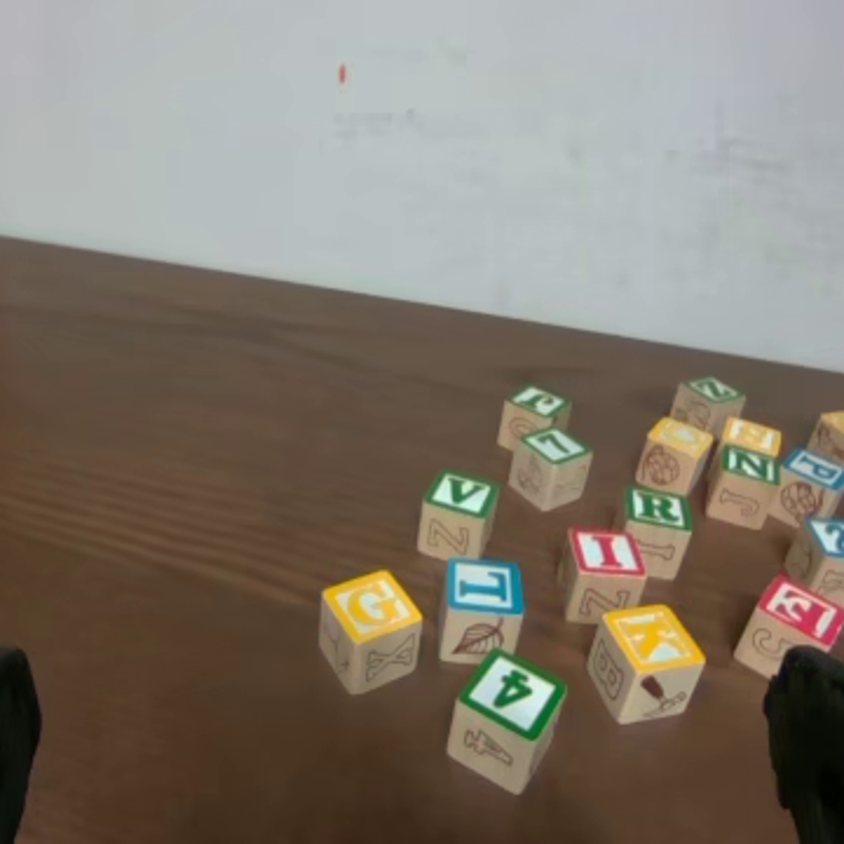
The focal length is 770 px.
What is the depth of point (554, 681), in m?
0.269
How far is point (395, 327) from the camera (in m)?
0.581
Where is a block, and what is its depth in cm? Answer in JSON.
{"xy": [509, 704], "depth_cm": 25.9}
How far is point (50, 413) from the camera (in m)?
0.442
